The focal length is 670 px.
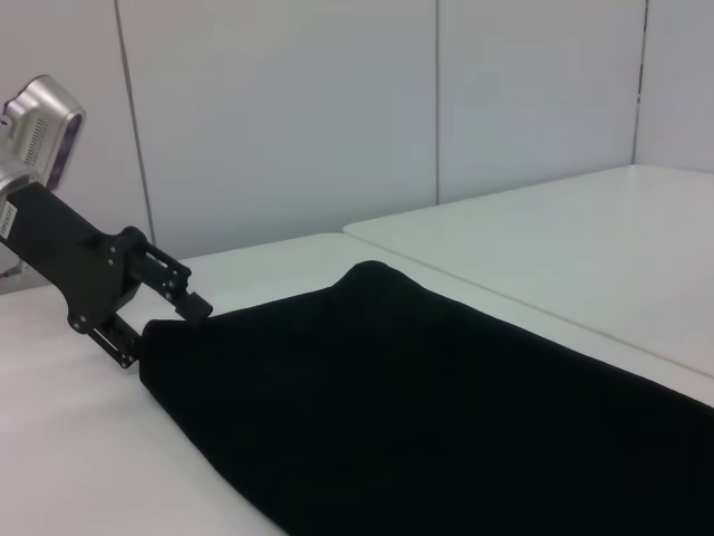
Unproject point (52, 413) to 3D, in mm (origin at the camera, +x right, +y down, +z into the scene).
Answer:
(-206, 96, 453)

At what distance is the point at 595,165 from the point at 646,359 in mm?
698

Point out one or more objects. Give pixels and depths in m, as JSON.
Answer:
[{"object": "shirt", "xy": [446, 414], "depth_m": 0.425}]

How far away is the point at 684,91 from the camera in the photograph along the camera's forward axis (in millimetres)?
1048

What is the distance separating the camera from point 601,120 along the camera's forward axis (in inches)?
42.90

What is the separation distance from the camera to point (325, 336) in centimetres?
53.8

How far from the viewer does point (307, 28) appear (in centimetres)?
82.3

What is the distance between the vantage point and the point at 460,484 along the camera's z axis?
0.359m

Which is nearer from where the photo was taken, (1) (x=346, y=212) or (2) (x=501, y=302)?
(2) (x=501, y=302)

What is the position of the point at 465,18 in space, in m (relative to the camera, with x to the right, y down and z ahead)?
(0.138, -0.338, 0.917)

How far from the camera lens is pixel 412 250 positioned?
0.767 metres

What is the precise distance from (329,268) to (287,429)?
32.5 centimetres

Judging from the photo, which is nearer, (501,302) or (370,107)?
(501,302)

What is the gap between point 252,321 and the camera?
1.865 feet

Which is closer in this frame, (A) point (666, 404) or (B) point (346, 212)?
(A) point (666, 404)

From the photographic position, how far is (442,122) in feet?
3.125

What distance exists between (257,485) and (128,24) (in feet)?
1.864

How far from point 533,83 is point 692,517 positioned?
78.8 centimetres
